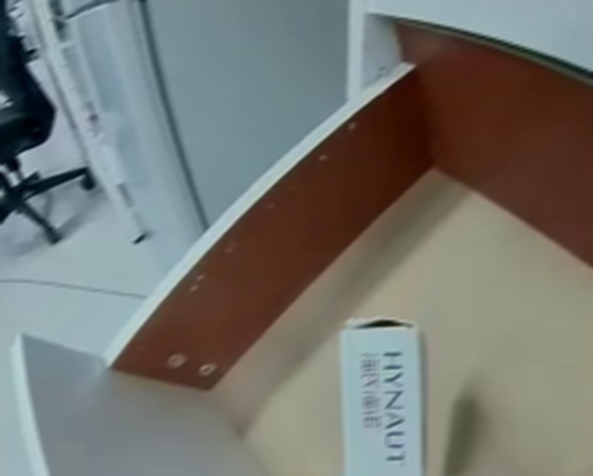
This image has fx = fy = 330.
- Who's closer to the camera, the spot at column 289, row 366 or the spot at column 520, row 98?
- The spot at column 520, row 98
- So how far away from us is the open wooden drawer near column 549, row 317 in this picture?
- 18.5 centimetres
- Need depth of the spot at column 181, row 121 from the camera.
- 54.0 centimetres
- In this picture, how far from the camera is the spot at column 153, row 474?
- 14.9 centimetres
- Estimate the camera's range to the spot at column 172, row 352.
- 22.8 centimetres
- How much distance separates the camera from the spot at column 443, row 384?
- 19.7 centimetres
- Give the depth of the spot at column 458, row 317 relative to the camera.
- 21.5 centimetres
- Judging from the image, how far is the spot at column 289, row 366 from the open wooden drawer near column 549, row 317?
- 20.2 centimetres
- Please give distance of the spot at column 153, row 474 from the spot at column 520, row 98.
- 28.9 centimetres
